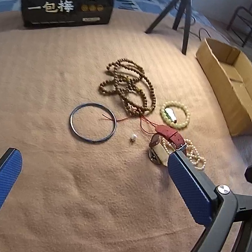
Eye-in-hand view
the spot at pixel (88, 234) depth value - 0.188 metres
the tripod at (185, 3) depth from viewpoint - 0.366 metres
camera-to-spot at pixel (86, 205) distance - 0.205 metres
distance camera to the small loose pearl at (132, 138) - 0.263 metres
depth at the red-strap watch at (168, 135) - 0.224 metres
